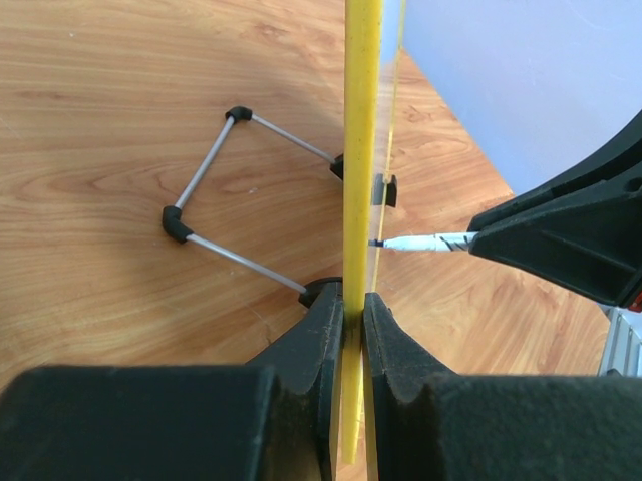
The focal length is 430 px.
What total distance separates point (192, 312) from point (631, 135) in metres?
0.250

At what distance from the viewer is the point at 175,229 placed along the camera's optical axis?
0.885 ft

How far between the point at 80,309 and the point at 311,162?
23.8 cm

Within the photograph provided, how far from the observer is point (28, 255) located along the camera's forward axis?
0.722 ft

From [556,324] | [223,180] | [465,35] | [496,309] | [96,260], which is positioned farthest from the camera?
[465,35]

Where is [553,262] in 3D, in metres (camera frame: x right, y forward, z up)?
(0.121, 0.216, -0.011)

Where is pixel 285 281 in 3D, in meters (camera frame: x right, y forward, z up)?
(-0.024, 0.303, -0.028)

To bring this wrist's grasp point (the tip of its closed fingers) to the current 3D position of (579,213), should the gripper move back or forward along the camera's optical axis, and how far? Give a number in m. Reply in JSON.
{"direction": "forward", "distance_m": 0.050}

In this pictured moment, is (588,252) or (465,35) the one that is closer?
(588,252)

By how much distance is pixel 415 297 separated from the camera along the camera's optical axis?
385 millimetres

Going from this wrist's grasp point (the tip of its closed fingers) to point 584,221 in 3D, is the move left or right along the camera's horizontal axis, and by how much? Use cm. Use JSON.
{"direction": "right", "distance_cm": 11.7}

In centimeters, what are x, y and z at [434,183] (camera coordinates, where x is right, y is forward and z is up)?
(14.5, 54.0, 7.2)

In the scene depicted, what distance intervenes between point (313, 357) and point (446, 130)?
653 mm

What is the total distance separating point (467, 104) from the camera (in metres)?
0.786

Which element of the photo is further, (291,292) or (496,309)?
(496,309)

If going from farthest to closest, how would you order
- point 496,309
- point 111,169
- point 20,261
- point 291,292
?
1. point 496,309
2. point 291,292
3. point 111,169
4. point 20,261

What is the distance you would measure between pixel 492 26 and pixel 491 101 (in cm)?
12.7

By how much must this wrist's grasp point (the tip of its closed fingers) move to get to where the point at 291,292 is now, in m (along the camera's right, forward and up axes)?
(-0.031, 0.154, -0.016)

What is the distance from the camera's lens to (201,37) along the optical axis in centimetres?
40.9

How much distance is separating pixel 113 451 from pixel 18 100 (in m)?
0.298

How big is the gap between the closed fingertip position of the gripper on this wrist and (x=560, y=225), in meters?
0.124

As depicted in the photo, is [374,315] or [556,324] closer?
[374,315]

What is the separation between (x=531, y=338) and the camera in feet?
1.545

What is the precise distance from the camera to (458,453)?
0.029m

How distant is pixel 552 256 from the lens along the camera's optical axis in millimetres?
214

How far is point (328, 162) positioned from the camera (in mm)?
420

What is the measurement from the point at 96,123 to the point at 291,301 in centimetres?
16.9
